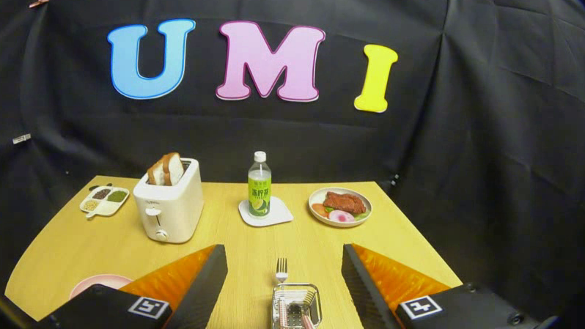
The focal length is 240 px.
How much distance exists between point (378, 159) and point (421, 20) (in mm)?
775

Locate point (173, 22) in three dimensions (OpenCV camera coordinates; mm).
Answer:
(-399, -543, 593)

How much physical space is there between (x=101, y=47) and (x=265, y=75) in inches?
25.53

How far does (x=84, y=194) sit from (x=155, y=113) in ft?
1.475

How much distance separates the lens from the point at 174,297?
8.1cm

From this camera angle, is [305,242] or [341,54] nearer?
[305,242]

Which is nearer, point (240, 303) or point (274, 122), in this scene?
point (240, 303)

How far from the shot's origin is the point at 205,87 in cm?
74.0

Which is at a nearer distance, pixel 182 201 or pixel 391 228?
pixel 182 201

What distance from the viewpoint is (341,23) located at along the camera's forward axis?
2.374 feet

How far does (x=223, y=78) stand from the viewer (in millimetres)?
741

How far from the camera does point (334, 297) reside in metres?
0.415

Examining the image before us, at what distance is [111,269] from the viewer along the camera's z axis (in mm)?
384

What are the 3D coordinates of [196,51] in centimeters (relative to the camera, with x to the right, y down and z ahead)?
(-32.1, -42.9, 67.0)

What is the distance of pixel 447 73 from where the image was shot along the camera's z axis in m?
0.837

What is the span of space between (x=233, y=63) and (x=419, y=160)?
3.154 feet

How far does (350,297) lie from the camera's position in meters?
0.416

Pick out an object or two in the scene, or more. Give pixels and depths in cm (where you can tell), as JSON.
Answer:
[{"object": "fork", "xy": [281, 270], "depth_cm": 42.3}, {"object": "pink plate", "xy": [116, 281], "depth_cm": 34.0}, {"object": "wire cutlery holder", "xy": [295, 310]}, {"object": "white coaster", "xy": [279, 215], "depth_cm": 69.4}, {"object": "white toaster", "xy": [170, 205], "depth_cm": 48.2}]
